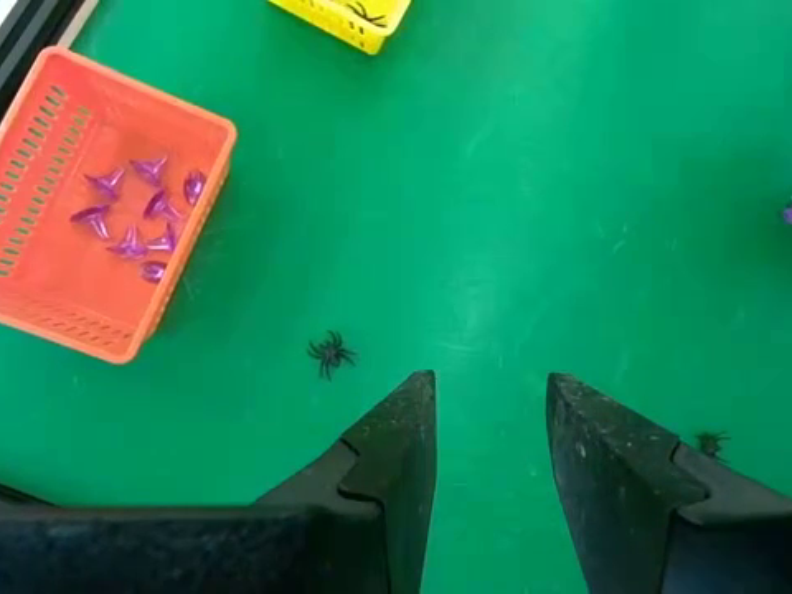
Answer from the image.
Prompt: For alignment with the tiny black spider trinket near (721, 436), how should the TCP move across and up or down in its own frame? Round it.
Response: 21 centimetres to the right, 19 centimetres down

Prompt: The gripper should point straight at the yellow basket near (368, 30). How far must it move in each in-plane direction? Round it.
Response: 6 centimetres to the left, 10 centimetres up

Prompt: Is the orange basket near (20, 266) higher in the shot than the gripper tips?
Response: Yes

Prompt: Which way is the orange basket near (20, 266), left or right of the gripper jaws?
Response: Left

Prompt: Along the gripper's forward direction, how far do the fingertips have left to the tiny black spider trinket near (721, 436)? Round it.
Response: 27 centimetres

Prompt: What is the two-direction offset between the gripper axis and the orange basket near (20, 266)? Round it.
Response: 28 centimetres to the left, 4 centimetres down

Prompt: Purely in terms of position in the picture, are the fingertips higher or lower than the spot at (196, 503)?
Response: Higher

